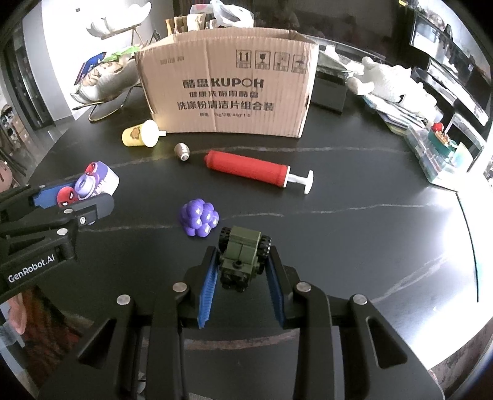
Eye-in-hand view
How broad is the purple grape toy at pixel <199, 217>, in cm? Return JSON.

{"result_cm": 3.7}

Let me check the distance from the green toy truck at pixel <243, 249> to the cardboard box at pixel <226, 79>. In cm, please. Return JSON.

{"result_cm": 20.4}

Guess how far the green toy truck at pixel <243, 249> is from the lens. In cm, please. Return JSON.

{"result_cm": 9.9}

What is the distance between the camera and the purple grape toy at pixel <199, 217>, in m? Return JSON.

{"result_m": 0.176}

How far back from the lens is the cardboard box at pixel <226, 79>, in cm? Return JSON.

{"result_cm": 20.0}

